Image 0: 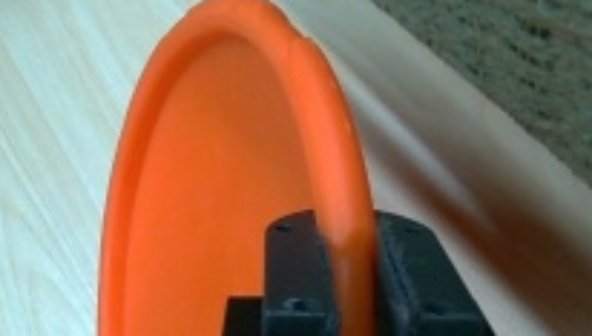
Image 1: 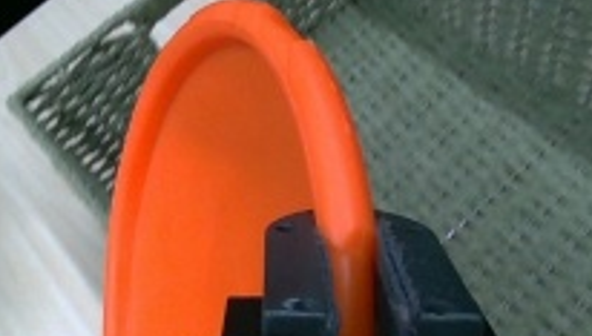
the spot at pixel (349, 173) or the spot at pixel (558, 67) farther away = the spot at pixel (558, 67)
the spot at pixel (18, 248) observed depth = 439mm
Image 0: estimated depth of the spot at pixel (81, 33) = 314mm
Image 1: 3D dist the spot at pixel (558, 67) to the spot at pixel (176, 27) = 292mm
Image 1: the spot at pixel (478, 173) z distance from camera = 379mm
